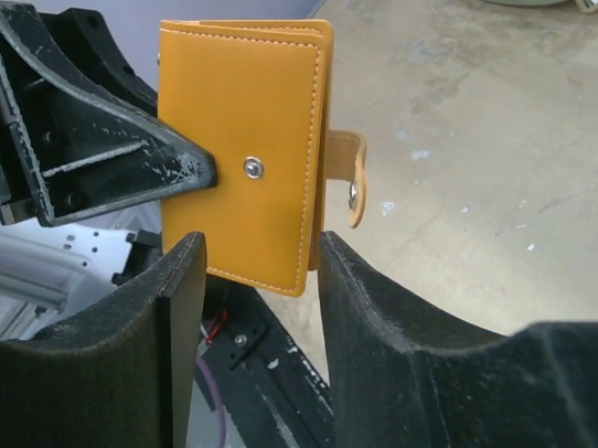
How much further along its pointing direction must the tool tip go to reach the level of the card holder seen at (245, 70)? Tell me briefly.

About 0.063 meters along the axis.

